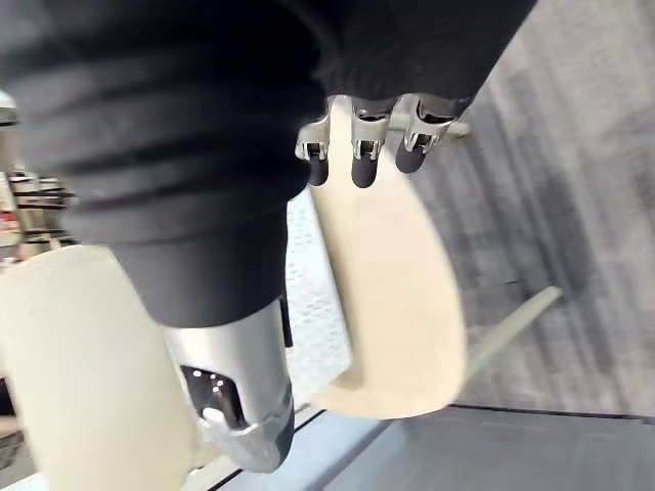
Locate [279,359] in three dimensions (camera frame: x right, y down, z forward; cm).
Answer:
(-0.9, 2.4, 7.2)

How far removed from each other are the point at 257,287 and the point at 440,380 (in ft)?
0.96

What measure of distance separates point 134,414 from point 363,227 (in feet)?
1.37

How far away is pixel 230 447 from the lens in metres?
0.07

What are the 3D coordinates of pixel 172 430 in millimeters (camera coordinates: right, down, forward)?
(-211, 248, 445)

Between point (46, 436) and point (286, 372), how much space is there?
0.54 meters

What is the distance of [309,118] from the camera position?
0.06 meters

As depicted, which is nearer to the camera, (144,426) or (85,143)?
(85,143)

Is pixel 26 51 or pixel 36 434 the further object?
pixel 36 434

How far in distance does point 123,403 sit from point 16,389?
0.14 meters

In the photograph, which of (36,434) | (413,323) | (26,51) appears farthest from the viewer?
(36,434)

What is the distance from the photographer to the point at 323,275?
13.79 inches

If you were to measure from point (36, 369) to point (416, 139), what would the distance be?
1.875ft

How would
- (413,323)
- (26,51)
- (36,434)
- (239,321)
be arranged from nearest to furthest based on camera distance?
(26,51) → (239,321) → (413,323) → (36,434)

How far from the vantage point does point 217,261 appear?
0.06 m

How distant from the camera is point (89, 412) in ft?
1.42

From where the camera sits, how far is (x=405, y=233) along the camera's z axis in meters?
0.30

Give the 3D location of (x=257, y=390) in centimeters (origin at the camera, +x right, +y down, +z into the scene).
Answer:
(-1.4, 2.9, 6.8)

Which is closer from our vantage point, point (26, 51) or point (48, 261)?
point (26, 51)

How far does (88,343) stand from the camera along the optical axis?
0.45 meters

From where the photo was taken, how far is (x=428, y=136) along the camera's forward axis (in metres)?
0.14

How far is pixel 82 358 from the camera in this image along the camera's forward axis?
0.45m

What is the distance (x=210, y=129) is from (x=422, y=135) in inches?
4.45
